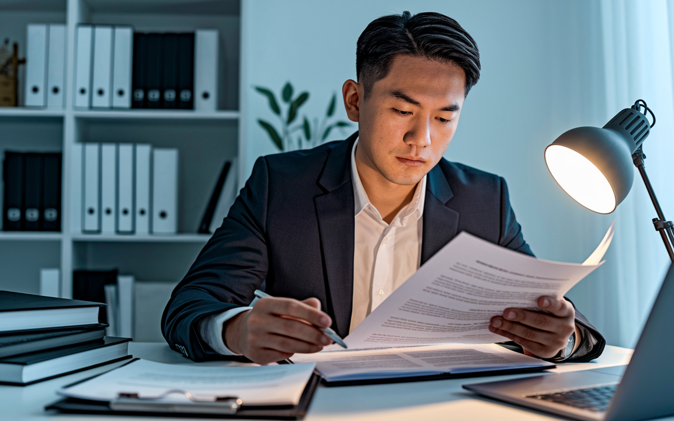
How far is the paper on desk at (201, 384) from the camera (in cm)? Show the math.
Edge pixels: (62, 387), (302, 394)
Actual size ≈ 28.2 cm
Size in the image = sqrt((302 - 62)^2 + (394 - 387)^2) = 240 px
Focal length ≈ 490 px
Distance from the camera = focal length * actual size / size in the image = 490 * 28.2 / 240 = 57.6 cm
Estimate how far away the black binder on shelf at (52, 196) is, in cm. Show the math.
Edge pixels: (52, 153), (51, 230)
Actual size ≈ 31.8 cm
Size in the image = sqrt((52 - 51)^2 + (230 - 153)^2) = 77 px
Distance from the camera = focal length * actual size / size in the image = 490 * 31.8 / 77 = 202.4 cm
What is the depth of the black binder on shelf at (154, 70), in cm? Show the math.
Edge pixels: (155, 34), (153, 108)
Actual size ≈ 30.8 cm
Size in the image = sqrt((155 - 153)^2 + (108 - 34)^2) = 74 px
Distance from the camera = focal length * actual size / size in the image = 490 * 30.8 / 74 = 203.9 cm
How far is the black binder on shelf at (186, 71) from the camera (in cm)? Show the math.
Edge pixels: (185, 33), (185, 108)
Actual size ≈ 31.3 cm
Size in the image = 108 - 33 = 75 px
Distance from the camera = focal length * actual size / size in the image = 490 * 31.3 / 75 = 204.5 cm
